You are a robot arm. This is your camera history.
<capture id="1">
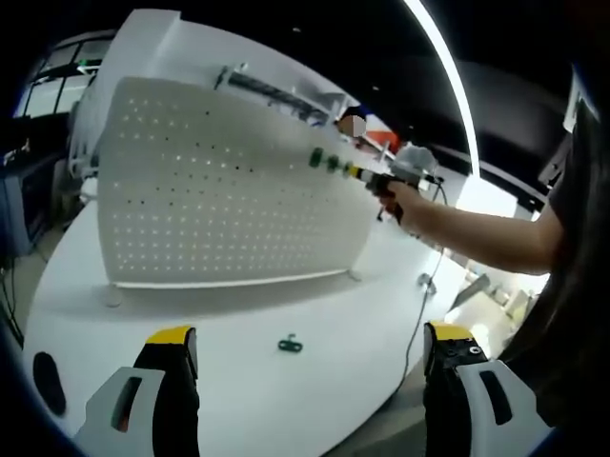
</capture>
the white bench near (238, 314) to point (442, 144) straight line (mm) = 5097
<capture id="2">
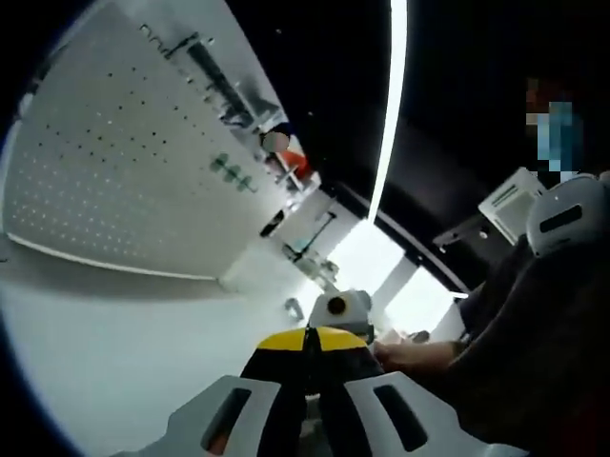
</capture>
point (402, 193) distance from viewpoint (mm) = 3556
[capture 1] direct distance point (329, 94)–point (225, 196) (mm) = 3135
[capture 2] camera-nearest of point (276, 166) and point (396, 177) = point (396, 177)
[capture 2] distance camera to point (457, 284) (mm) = 4011
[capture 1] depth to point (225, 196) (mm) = 328
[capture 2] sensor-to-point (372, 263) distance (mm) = 5418
